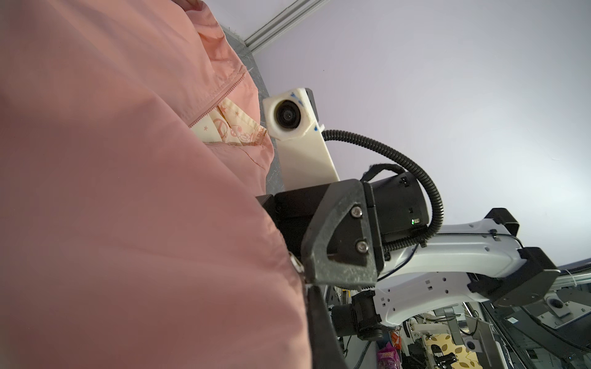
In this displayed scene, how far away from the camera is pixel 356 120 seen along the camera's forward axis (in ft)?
2.275

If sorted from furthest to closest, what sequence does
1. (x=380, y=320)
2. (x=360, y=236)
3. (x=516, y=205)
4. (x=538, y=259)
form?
(x=516, y=205) → (x=380, y=320) → (x=538, y=259) → (x=360, y=236)

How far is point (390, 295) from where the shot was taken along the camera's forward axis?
42.9 centimetres

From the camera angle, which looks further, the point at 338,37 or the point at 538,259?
the point at 338,37

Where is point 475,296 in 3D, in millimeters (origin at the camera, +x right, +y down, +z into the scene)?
(283, 173, 332)

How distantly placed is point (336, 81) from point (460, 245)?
0.569m

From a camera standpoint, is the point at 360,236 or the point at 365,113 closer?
the point at 360,236

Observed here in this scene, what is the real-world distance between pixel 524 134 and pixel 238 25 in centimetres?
88.2

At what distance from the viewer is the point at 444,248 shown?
0.881ft

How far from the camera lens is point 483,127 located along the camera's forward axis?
613 mm

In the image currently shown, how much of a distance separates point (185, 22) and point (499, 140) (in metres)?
0.820

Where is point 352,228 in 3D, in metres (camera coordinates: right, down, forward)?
(0.030, 0.025, 0.118)

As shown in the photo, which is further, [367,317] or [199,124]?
[367,317]

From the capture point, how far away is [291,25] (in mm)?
661

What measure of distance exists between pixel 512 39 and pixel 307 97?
2.484 ft

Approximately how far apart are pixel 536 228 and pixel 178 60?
1.010 metres

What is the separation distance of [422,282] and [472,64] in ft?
1.916

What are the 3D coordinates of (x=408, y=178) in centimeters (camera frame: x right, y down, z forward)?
(9.5, -0.3, 18.2)

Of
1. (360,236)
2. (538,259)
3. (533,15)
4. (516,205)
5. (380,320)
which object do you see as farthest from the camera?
(516,205)

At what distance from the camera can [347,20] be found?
2.065 ft

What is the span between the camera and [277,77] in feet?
2.362

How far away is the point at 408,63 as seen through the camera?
61.9 cm

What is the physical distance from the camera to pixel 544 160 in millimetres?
596
